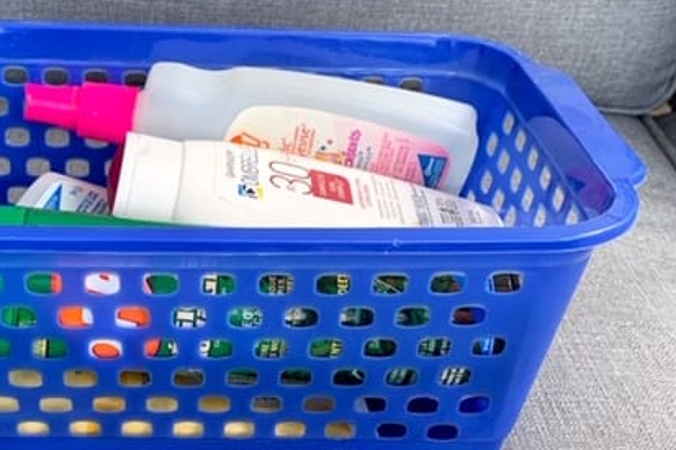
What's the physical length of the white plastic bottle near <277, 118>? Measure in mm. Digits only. 194
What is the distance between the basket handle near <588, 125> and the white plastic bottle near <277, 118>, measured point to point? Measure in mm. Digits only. 135
